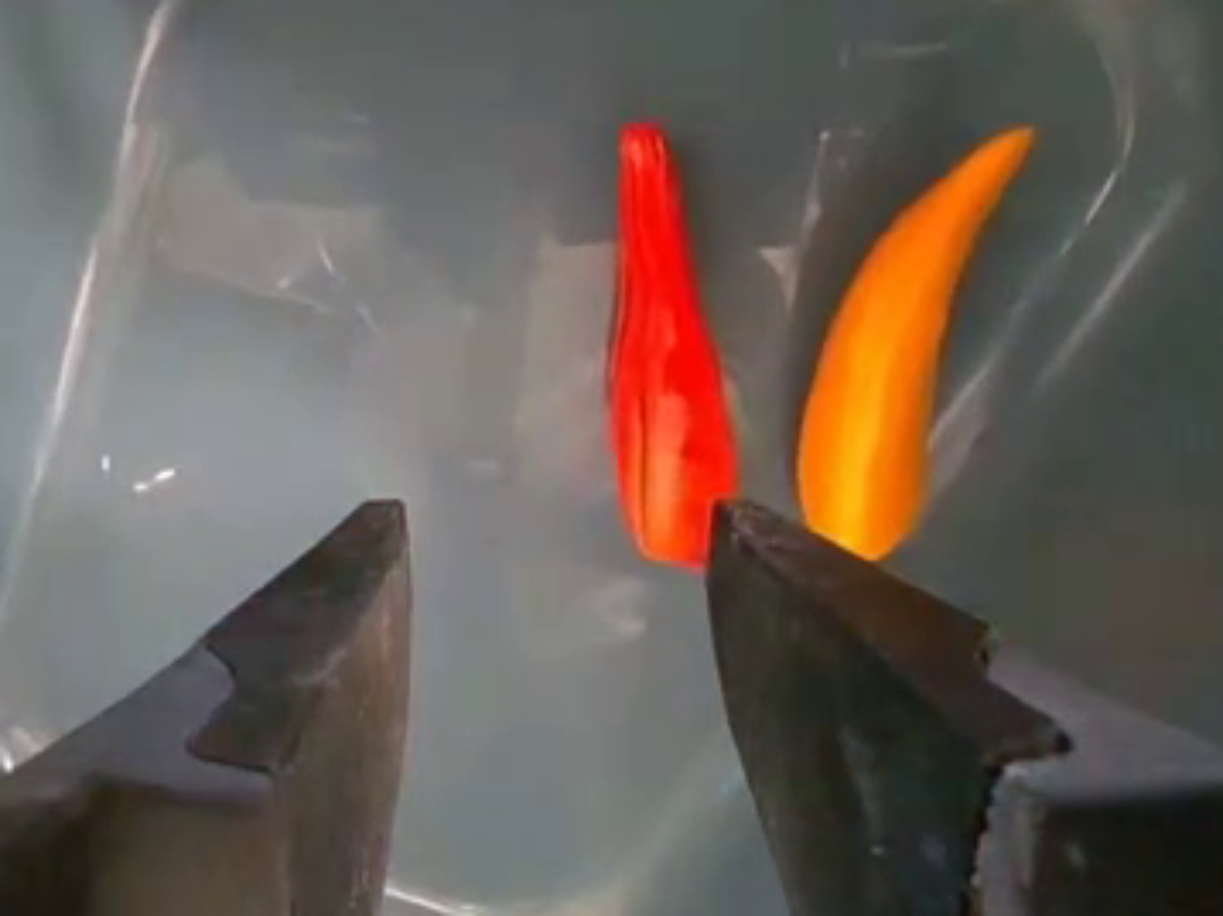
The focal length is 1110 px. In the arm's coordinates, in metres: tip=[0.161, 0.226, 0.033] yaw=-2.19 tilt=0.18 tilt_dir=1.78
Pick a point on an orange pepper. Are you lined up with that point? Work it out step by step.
Orange pepper: at (896, 336)
Where the gripper would land: (588, 375)
Gap right in the picture ≈ 0.035 m
Gap up in the picture ≈ 0.011 m
Picture right, in the arm's axes = (cos(yaw), sin(yaw)) = (cos(-2.19), sin(-2.19)) = (-0.580, -0.814)
Picture up, in the arm's axes = (-sin(yaw), cos(yaw)) = (0.814, -0.580)
Move = gap right × picture right + gap up × picture up = 0.035 × (-0.580, -0.814) + 0.011 × (0.814, -0.580) = (-0.011, -0.035) m
New position = tip + move = (0.161, 0.226) + (-0.011, -0.035) = (0.150, 0.191) m
Length of the move = √((-0.011)² + (-0.035)²) = 0.037 m
Lined up (within 0.02 m)? 0.037 ≥ 0.02, so no
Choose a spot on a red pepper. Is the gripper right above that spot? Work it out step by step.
Red pepper: at (661, 391)
Where the gripper would land: (588, 375)
Gap right in the picture ≈ 0.008 m
Gap up in the picture ≈ 0.004 m
Picture right, in the arm's axes = (cos(yaw), sin(yaw)) = (cos(-2.19), sin(-2.19)) = (-0.580, -0.814)
Picture up, in the arm's axes = (-sin(yaw), cos(yaw)) = (0.814, -0.580)
Move = gap right × picture right + gap up × picture up = 0.008 × (-0.580, -0.814) + 0.004 × (0.814, -0.580) = (-0.001, -0.009) m
New position = tip + move = (0.161, 0.226) + (-0.001, -0.009) = (0.160, 0.217) m
Length of the move = √((-0.001)² + (-0.009)²) = 0.009 m
Lined up (within 0.02 m)? 0.009 < 0.02, so yes
